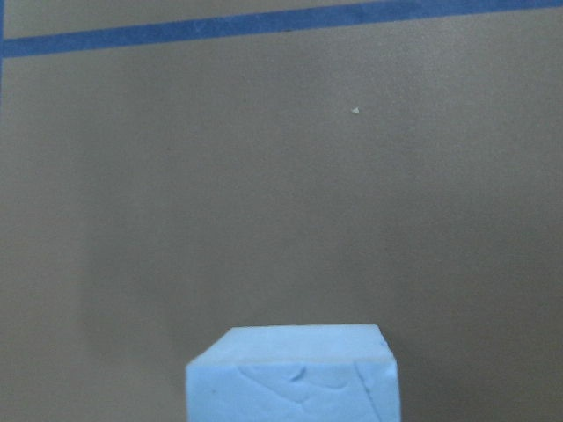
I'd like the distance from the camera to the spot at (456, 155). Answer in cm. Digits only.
17.2
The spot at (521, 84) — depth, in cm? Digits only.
17.1
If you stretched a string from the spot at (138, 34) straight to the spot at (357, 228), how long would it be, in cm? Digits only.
14.0
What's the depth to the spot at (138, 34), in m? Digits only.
0.197
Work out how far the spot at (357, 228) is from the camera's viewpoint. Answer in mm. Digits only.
175
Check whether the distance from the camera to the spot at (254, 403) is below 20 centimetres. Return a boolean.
true
